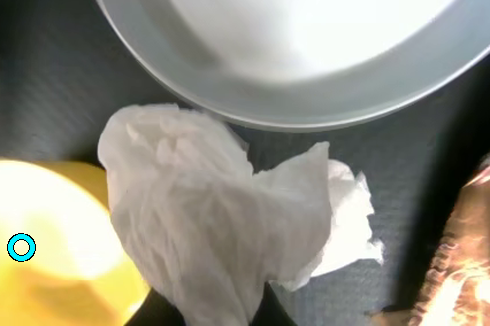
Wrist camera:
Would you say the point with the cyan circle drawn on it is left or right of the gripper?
Left
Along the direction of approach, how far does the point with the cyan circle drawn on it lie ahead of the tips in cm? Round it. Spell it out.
Nine centimetres
